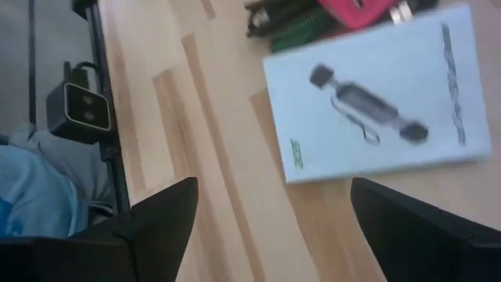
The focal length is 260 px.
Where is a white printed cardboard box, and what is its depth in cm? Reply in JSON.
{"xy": [378, 106], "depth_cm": 15.1}
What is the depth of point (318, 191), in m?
0.179
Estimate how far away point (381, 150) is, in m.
0.152
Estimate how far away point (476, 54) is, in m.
0.136
